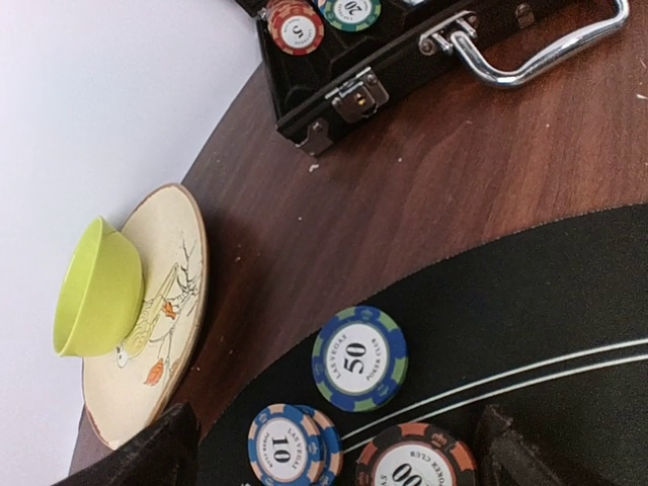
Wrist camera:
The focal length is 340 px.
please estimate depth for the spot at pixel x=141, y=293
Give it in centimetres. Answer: 22.3 cm
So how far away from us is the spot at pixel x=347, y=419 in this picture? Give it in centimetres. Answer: 12.1 cm
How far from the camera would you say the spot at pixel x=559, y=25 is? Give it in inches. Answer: 5.0 in
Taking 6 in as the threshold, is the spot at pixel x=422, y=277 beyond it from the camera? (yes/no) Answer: no
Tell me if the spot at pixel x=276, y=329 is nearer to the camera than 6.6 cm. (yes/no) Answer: no
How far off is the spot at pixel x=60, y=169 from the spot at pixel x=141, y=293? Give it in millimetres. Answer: 133 mm
